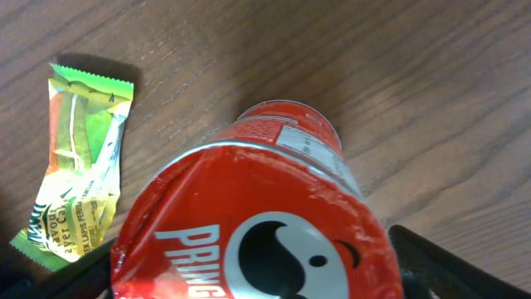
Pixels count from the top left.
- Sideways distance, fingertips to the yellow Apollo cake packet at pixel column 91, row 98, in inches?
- Left: 3.9 inches.
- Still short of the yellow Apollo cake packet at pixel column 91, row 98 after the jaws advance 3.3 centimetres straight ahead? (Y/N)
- Y.
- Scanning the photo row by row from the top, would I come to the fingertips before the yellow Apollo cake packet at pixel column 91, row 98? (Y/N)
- N.
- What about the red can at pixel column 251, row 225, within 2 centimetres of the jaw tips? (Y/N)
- N.
